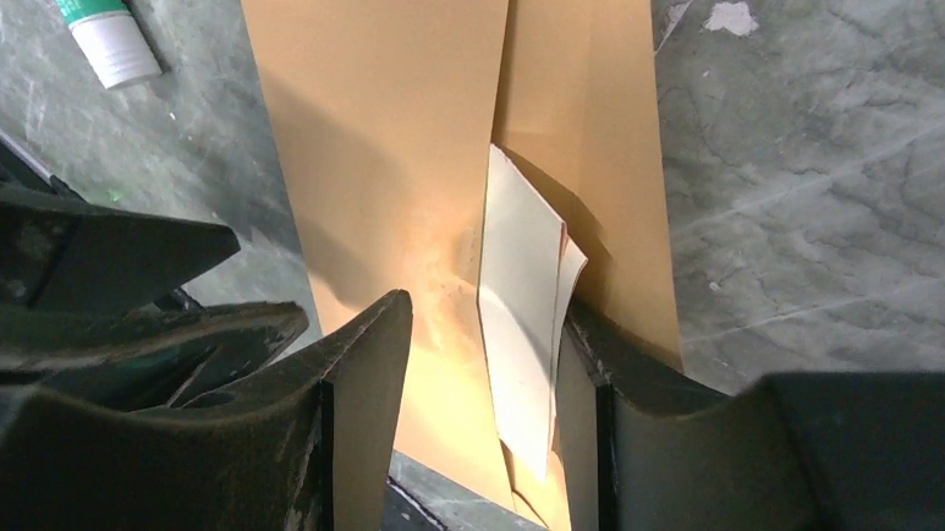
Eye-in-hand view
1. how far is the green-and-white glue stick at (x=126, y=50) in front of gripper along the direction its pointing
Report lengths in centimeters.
I'd say 8.8 centimeters.
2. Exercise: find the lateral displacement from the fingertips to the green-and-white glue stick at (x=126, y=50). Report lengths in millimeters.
Maybe 128 millimeters to the left.
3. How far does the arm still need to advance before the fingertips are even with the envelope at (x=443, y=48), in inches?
Approximately 1.4 inches.
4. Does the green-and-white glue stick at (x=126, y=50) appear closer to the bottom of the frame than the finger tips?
Nope.
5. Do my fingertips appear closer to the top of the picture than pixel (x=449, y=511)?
Yep.
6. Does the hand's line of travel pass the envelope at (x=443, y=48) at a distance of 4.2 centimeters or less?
Nope
